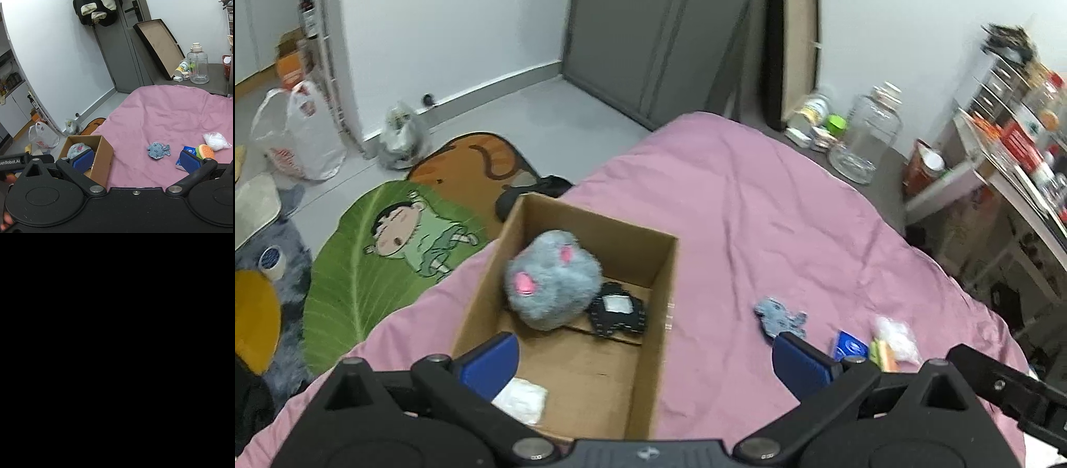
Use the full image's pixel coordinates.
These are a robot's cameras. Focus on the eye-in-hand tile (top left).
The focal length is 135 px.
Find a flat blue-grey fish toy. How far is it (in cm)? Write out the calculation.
Position in the image: (158, 149)
Edge pixels: (147, 152), (170, 149)
Apparent span = sqrt((170 - 147)^2 + (152 - 149)^2) = 23 px
Actual span: about 6.9 cm
Depth = focal length * actual span / apparent span = 135 * 6.9 / 23 = 40.5 cm
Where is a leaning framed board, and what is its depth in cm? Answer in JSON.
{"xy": [159, 46], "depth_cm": 77.1}
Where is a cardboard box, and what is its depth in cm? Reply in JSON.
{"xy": [104, 148], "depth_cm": 38.2}
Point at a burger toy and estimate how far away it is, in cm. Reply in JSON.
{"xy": [205, 151], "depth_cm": 30.8}
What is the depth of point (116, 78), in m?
1.653
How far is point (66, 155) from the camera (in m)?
0.402
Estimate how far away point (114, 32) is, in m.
1.155
